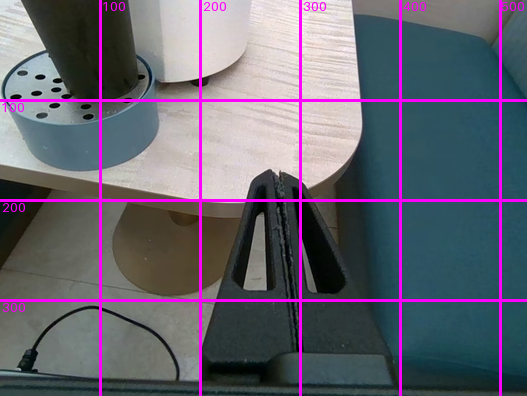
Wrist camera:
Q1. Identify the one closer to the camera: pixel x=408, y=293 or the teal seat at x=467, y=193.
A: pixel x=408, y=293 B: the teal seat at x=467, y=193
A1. A

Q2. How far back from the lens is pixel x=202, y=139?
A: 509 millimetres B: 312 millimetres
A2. B

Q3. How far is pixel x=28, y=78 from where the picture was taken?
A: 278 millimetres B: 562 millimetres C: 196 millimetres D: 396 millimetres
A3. A

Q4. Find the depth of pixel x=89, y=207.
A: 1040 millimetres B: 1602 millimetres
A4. A

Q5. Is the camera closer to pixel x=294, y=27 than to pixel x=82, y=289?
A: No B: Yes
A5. B

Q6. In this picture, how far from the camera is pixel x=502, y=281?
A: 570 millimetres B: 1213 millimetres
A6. A

